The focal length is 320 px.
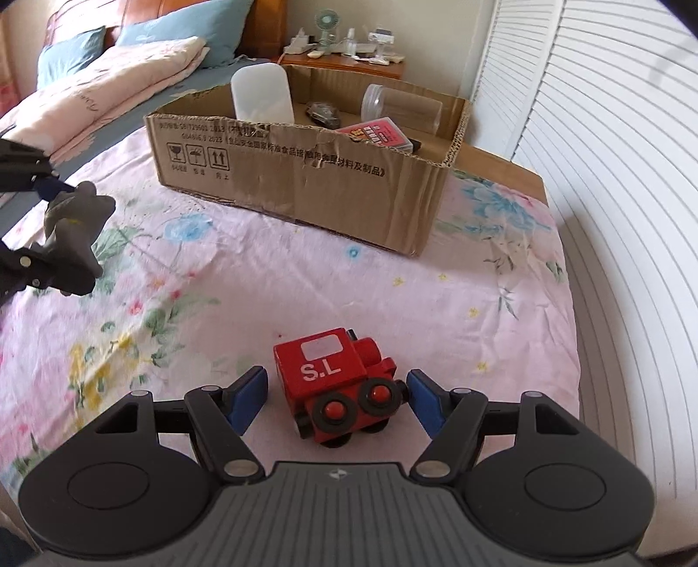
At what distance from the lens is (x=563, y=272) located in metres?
0.240

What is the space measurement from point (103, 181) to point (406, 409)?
0.376 m

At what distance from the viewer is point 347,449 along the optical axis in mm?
145

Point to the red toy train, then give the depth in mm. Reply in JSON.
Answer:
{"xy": [335, 384], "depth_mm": 127}

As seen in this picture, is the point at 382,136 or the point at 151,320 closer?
the point at 151,320

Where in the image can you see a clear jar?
[401, 107]

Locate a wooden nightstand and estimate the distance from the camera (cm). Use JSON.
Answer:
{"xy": [349, 59], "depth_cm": 100.2}

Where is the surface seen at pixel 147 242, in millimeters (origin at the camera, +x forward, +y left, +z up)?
(222, 149, 44)

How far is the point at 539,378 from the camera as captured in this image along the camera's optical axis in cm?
16.9

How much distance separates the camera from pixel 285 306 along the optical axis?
0.640ft

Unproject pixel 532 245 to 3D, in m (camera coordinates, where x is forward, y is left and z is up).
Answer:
(0.254, -0.177, 0.048)

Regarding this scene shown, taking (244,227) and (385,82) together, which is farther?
(385,82)

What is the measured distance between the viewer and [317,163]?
197mm

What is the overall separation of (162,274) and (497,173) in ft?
1.235

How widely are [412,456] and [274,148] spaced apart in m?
0.202

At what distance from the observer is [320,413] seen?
4.64 inches

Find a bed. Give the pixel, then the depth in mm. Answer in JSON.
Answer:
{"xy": [131, 66], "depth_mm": 640}

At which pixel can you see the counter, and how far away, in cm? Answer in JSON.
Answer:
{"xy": [501, 279], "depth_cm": 22.2}

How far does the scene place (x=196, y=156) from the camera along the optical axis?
0.743 feet

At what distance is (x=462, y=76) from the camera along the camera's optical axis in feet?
3.753

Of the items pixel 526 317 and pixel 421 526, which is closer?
pixel 421 526

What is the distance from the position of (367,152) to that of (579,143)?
0.451 m
